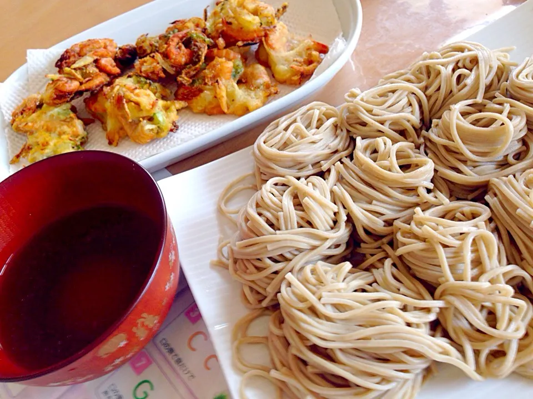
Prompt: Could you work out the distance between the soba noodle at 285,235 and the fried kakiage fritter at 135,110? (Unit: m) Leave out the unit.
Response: 0.171

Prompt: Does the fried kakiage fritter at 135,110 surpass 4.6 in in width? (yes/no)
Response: no

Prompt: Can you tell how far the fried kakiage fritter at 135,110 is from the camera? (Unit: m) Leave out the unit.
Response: 0.449

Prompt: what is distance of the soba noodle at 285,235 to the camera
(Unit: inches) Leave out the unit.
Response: 13.8

